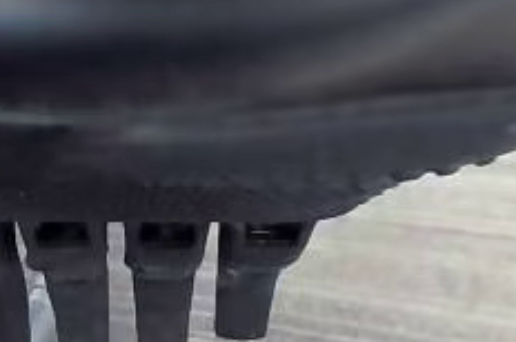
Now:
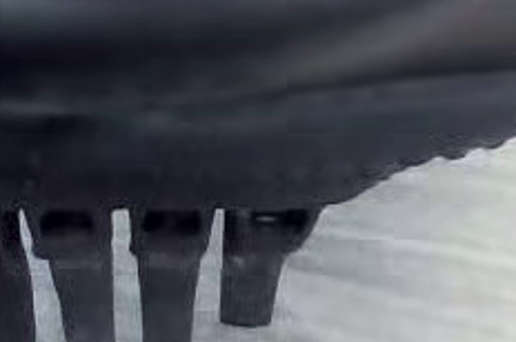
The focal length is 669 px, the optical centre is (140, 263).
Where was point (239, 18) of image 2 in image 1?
on the gripper
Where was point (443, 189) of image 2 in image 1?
out of view
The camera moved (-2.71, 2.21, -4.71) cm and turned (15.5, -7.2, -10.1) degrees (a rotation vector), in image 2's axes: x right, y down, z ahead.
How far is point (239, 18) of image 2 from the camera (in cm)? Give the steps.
Match in image 1: it moves with the camera, so can't triangulate
Depth by eye ≈ 4.8 cm
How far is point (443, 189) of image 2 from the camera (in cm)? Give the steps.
Match in image 1: out of view, so can't triangulate
Depth by eye ≈ 79.3 cm
